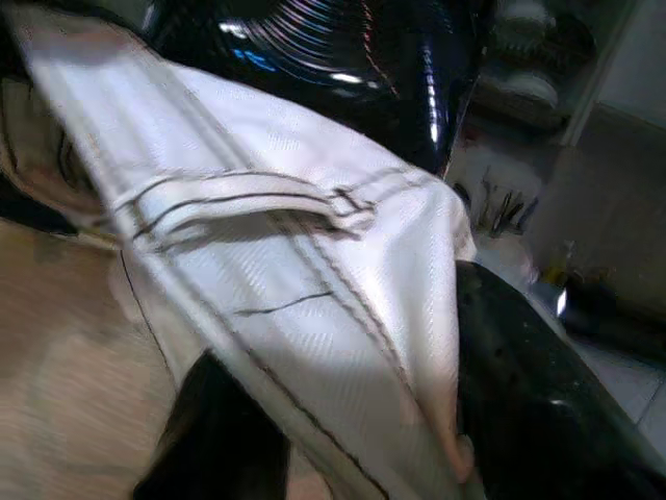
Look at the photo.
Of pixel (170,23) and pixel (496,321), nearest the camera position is pixel (496,321).
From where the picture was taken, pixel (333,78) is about 57 cm away.
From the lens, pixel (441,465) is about 6 cm away.
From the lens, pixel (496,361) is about 6 cm away.
